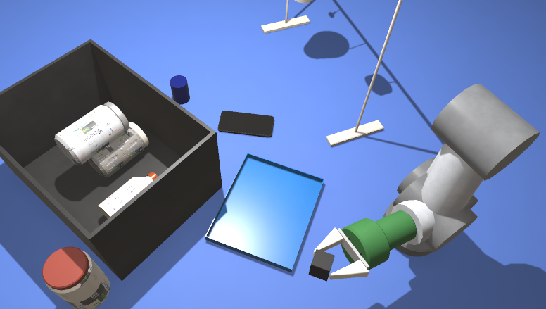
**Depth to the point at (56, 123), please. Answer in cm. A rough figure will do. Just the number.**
103

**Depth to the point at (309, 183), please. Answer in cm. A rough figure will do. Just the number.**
104

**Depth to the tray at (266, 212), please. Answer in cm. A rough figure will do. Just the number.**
99

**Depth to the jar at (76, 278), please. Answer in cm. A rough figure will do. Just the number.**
74

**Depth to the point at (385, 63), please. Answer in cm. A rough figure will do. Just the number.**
129

